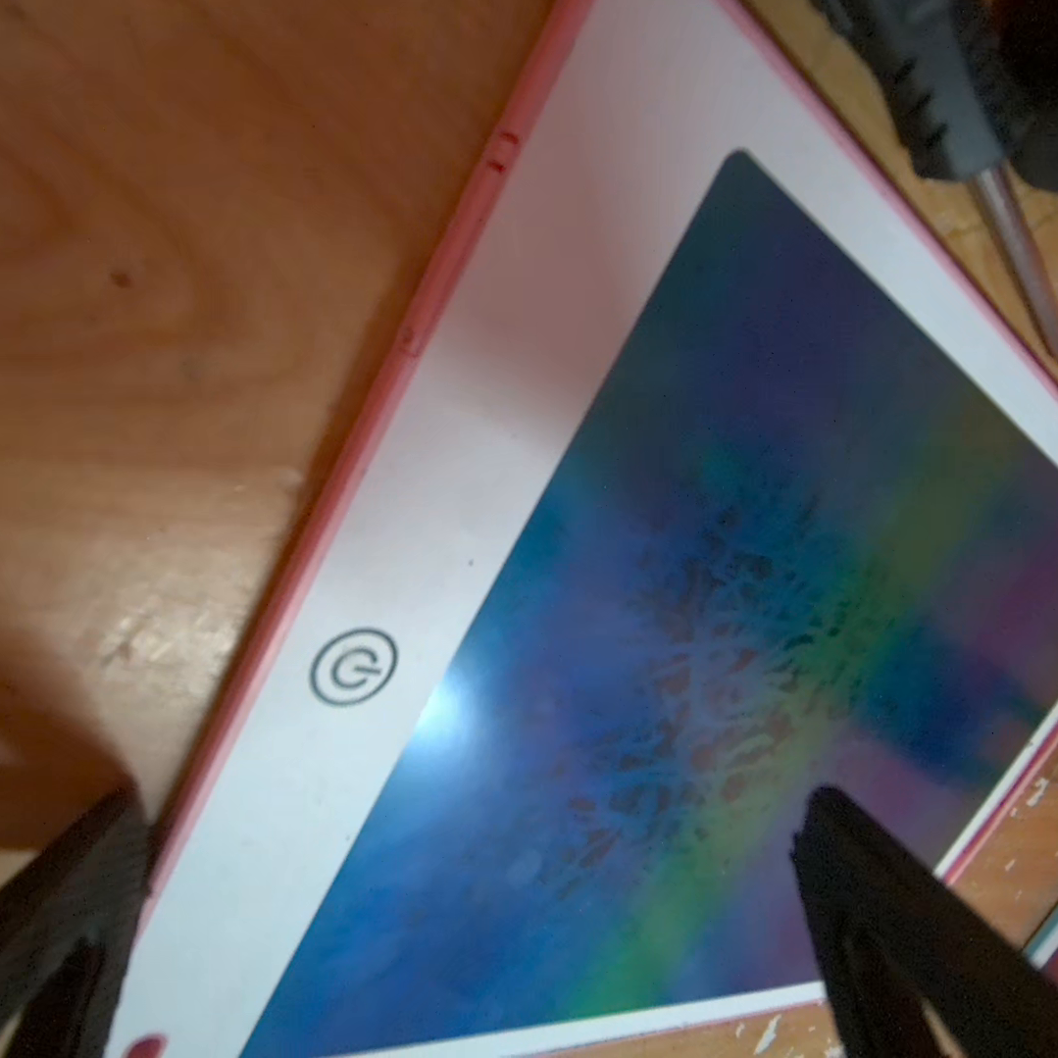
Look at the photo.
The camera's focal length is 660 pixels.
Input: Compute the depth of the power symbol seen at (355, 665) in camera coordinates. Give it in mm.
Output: 95 mm.
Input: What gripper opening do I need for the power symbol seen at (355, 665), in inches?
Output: 0.5 in.
